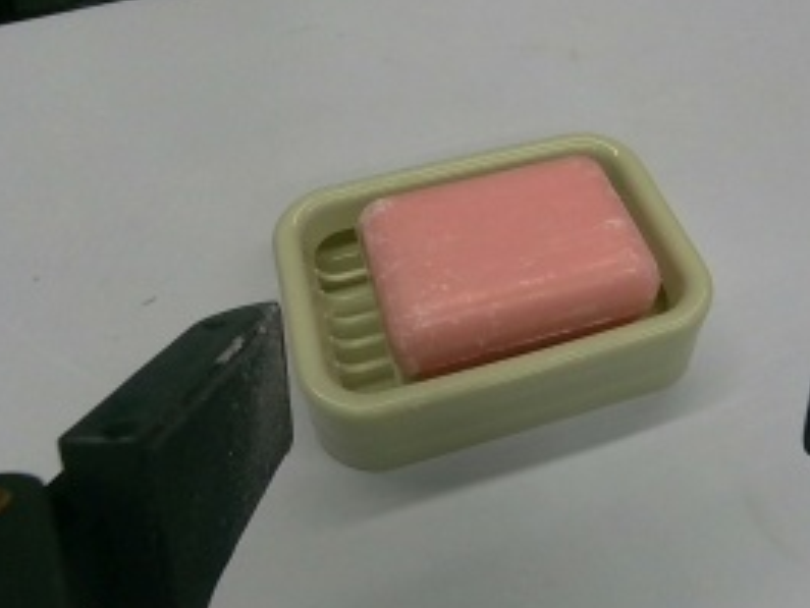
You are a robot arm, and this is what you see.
The distance from the soap dish at pixel (493, 395) to the pink soap at pixel (508, 261) is 3.7 cm.
The real-world length of the pink soap comes to approximately 7.5 cm.
The breadth of the pink soap is about 5.3 cm.
